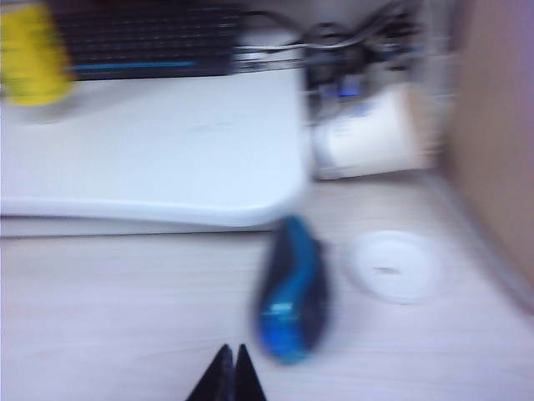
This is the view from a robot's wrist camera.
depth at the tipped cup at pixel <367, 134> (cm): 31.3
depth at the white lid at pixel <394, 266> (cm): 28.3
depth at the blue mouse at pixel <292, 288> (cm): 21.0
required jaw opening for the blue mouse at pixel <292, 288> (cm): 4.0
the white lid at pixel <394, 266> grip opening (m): 0.067
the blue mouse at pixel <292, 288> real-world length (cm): 7.9
